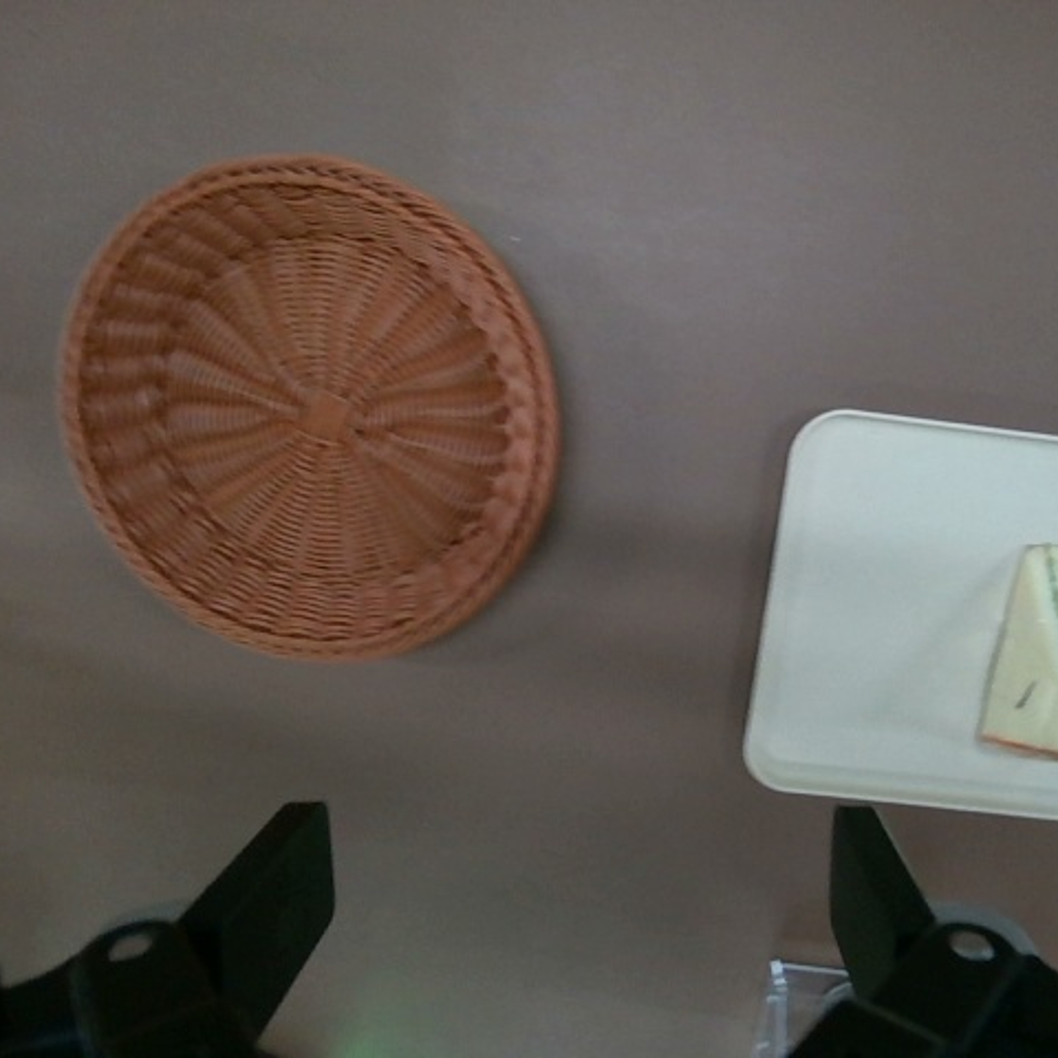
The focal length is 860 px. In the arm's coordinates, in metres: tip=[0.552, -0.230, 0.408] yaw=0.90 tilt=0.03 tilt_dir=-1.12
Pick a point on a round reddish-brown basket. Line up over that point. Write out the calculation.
Round reddish-brown basket: pixel (309, 402)
Spot straight below the gripper: (637, 501)
Error right in the image: about -0.204 m
Error up in the image: about 0.066 m
Image right, in the arm's axes = (cos(yaw), sin(yaw)) = (cos(0.90), sin(0.90)) = (0.622, 0.783)
Image up, in the arm's axes = (-sin(yaw), cos(yaw)) = (-0.783, 0.622)
Move = error right * image right + error up * image up = -0.204 * (0.622, 0.783) + 0.066 * (-0.783, 0.622) = (-0.179, -0.119) m
New position = tip + move = (0.552, -0.230) + (-0.179, -0.119) = (0.373, -0.349) m
Distance to move = sqrt((-0.179)^2 + (-0.119)^2) = 0.215 m
Lined up to begin with (within 0.02 m)? 0.215 >= 0.02, so no
